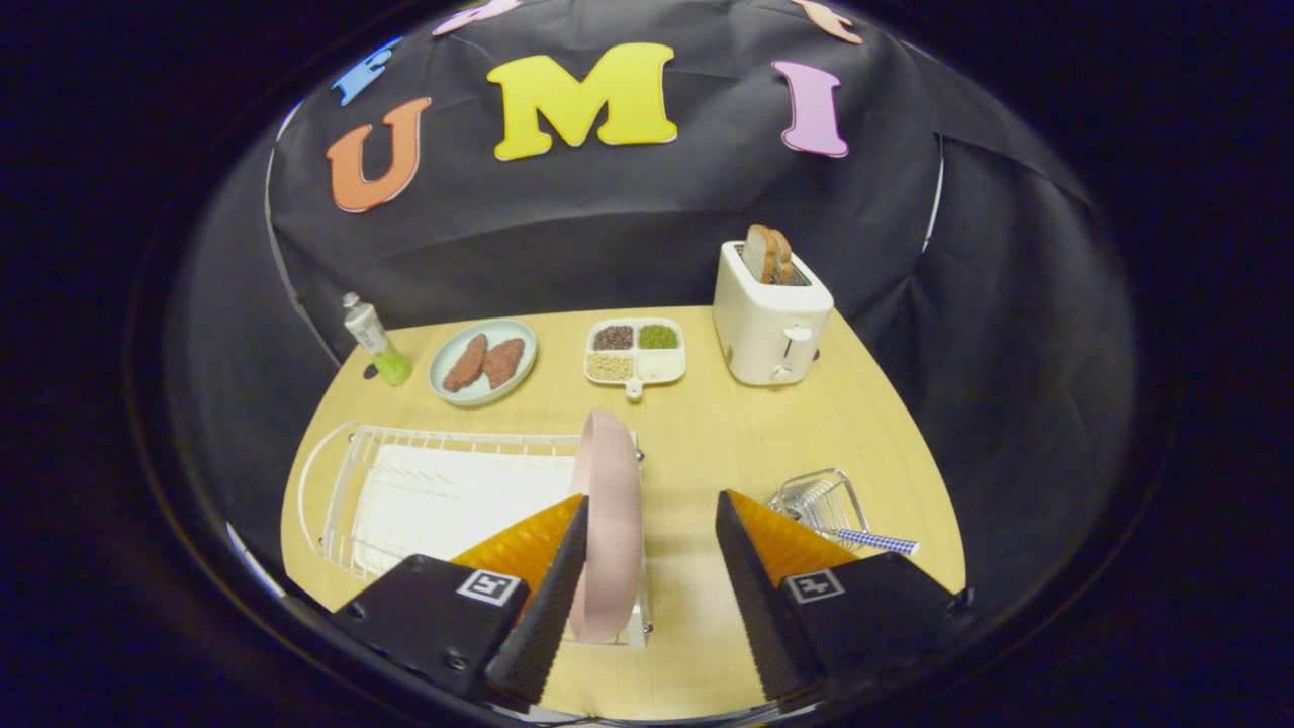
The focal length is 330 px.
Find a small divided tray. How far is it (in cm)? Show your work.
Pixel: (649, 365)
Endpoints: (584, 358), (685, 358)
Apparent size = 685 - 584 = 101 px
Actual size: about 16.5 cm
Distance from the camera = focal length * actual size / apparent size = 330 * 16.5 / 101 = 53.9 cm
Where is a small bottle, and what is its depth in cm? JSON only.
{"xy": [397, 365], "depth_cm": 46.1}
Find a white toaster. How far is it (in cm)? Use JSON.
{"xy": [770, 316], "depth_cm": 38.7}
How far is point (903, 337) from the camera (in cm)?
75.4
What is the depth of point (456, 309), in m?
0.655
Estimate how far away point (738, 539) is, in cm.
10.5
